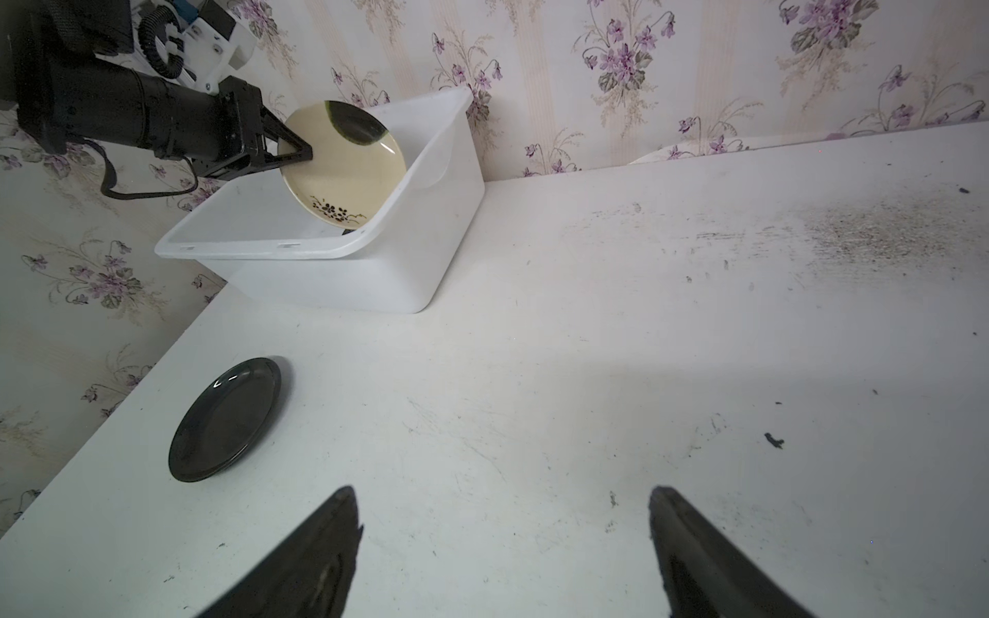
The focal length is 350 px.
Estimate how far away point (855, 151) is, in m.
0.395
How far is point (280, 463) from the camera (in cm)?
38.1
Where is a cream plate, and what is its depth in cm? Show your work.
Pixel: (345, 183)
Edges: (303, 205), (370, 114)
Apparent size = √((370 − 303)² + (205 − 114)²) = 113 px
Physical size ≈ 14.4 cm
Distance from the camera = focal length × physical size ÷ apparent size = 350 × 14.4 ÷ 113 = 44.6 cm
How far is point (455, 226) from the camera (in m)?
0.485
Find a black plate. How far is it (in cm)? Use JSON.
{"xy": [221, 426], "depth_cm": 43.9}
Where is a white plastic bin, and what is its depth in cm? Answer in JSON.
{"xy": [348, 281], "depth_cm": 39.7}
